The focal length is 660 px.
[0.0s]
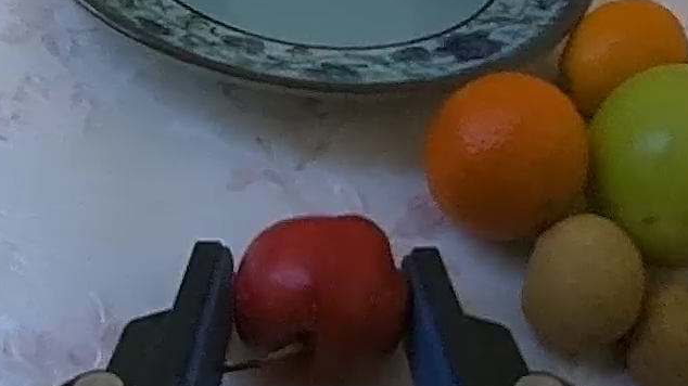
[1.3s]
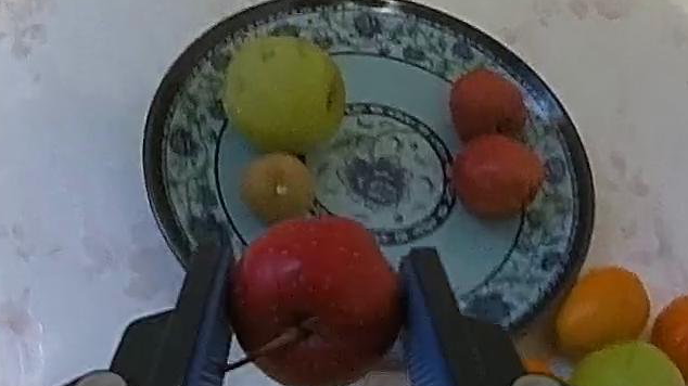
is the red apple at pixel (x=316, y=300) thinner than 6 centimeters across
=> Yes
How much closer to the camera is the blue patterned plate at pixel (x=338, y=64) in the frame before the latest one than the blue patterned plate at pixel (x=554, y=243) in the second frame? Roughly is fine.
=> 8 centimeters
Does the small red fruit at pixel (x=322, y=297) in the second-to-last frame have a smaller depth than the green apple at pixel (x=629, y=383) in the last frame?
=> Yes
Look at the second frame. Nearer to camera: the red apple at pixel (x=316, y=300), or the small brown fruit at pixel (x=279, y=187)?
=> The red apple
